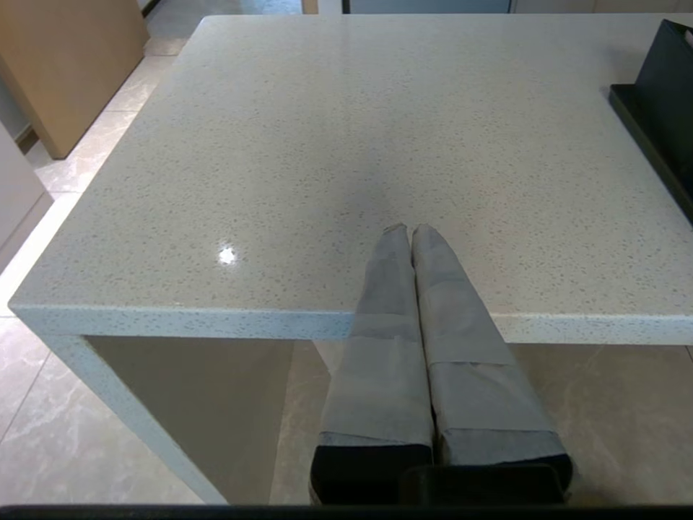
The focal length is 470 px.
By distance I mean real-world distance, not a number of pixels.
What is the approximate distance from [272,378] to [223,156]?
2.453 ft

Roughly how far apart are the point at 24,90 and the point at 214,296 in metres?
2.190

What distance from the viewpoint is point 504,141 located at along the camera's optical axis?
51.8 centimetres

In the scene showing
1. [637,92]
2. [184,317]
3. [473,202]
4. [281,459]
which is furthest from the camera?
[281,459]

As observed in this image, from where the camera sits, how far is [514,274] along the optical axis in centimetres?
38.4

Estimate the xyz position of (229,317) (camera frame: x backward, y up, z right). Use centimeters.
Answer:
(-38.1, -4.6, -9.3)

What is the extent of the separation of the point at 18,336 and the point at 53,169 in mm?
1080

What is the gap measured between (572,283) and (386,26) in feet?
1.830

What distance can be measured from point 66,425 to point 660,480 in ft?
5.085

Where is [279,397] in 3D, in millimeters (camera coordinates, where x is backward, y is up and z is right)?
(-1218, -356, -171)

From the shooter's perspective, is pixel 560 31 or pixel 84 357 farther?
pixel 560 31

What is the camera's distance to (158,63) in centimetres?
294.8

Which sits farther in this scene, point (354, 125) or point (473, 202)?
point (354, 125)

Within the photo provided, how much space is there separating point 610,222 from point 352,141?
0.277 metres

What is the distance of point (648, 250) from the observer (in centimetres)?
39.5

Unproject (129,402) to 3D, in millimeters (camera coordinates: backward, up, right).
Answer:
(-533, -160, -243)

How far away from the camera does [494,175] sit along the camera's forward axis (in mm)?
476

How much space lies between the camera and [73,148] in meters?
2.399

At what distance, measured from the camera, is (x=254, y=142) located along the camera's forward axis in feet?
1.757

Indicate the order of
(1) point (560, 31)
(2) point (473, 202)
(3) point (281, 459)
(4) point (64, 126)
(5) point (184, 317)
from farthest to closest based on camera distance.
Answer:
1. (4) point (64, 126)
2. (3) point (281, 459)
3. (1) point (560, 31)
4. (2) point (473, 202)
5. (5) point (184, 317)

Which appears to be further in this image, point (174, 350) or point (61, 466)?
point (61, 466)

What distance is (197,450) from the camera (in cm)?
68.9

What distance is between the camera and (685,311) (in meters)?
0.350
